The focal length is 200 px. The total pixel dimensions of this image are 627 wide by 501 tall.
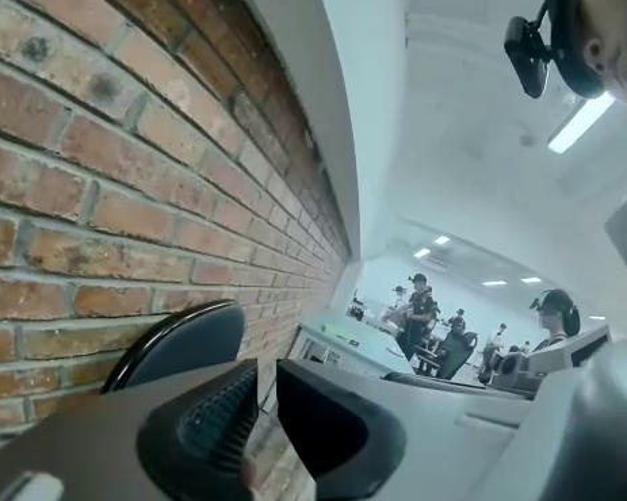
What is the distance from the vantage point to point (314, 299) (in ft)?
4.77

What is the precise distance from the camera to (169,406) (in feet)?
0.16

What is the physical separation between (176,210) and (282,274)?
0.49m

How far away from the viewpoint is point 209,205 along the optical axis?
0.30 metres

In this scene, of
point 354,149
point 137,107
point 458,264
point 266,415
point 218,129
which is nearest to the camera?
point 137,107

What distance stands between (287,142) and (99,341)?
1.760 feet

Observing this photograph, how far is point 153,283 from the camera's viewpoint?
0.785ft

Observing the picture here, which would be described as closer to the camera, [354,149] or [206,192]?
[206,192]

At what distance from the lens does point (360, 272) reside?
2.51 meters

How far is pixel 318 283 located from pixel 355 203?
67.5 centimetres

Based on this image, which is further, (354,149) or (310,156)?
(310,156)

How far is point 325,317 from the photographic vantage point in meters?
1.76

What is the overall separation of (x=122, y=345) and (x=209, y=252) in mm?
216

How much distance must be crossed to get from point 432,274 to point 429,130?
3.91 meters

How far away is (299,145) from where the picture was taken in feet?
1.71

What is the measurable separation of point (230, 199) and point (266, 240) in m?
0.19

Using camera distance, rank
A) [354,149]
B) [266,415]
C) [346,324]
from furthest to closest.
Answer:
1. [346,324]
2. [266,415]
3. [354,149]

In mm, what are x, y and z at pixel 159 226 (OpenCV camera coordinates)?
(-207, -35, 227)

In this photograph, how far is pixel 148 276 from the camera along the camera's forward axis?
0.23m

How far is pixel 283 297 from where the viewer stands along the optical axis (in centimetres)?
80.1

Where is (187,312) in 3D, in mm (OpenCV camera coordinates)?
(-180, 90, 251)

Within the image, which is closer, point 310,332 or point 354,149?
point 354,149

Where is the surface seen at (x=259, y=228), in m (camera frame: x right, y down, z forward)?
(-0.128, -0.055, 0.473)
